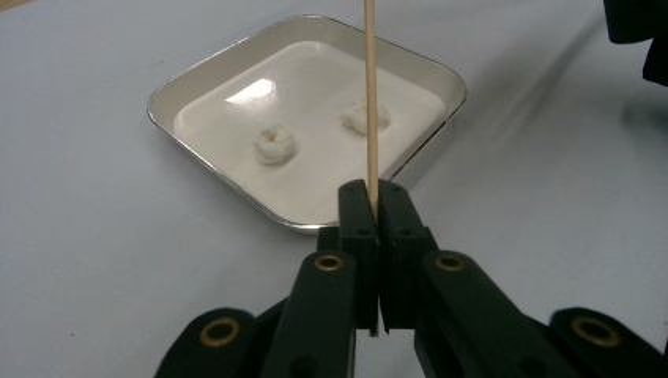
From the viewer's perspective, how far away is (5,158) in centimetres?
19.6

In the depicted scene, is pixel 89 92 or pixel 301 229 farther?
pixel 89 92

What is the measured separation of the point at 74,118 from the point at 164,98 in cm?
6.5

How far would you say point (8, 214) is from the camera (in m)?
0.172

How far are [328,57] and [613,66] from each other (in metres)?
0.210

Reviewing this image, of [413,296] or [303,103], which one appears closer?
[413,296]

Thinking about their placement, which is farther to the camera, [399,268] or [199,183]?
[199,183]

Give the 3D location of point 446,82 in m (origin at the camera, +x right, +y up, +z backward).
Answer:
(0.072, 0.068, -0.218)

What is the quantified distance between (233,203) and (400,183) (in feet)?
0.290

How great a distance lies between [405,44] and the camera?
0.269 m

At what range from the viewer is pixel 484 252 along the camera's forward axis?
159 mm

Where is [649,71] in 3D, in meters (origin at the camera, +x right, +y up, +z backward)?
(0.181, 0.068, -0.196)

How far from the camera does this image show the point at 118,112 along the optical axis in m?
0.220

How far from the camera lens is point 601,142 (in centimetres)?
20.2

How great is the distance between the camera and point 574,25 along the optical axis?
0.937ft

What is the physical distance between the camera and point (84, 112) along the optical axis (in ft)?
0.722

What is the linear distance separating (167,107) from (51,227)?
88mm
